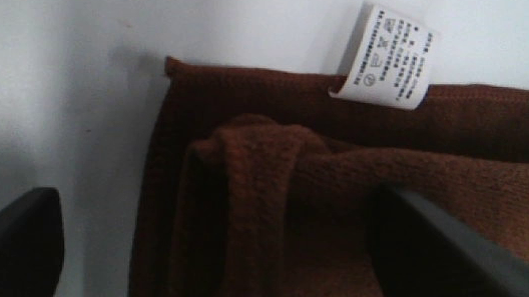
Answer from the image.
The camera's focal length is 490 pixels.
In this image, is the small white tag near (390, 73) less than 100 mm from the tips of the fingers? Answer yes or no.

Yes

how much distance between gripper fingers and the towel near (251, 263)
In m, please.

The gap is 0.021 m.

